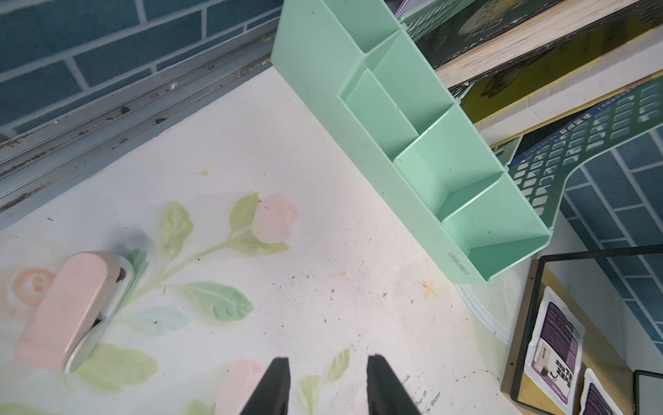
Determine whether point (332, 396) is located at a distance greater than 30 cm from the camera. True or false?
False

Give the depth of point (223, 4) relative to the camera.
27.7 cm or so.

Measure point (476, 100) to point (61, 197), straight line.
I get 42.2 cm.

